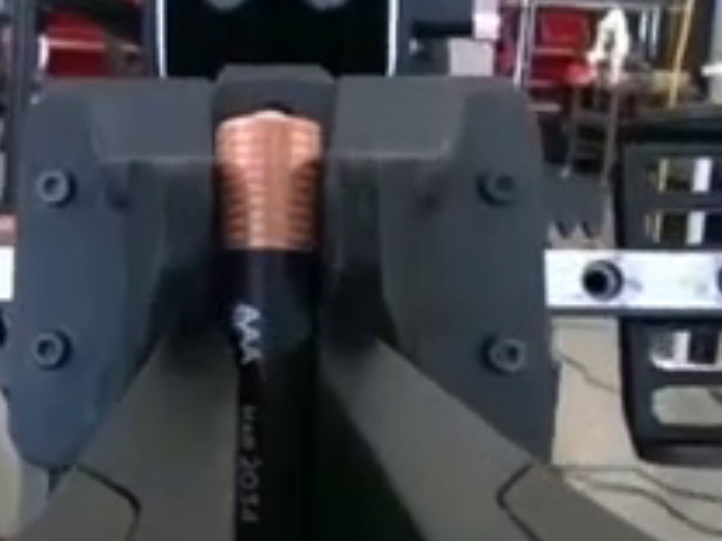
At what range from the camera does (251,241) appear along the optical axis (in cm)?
10.4

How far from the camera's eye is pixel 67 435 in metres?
0.15

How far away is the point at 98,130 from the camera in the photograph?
0.16 meters

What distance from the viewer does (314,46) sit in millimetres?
200

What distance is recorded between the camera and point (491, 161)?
0.534 ft
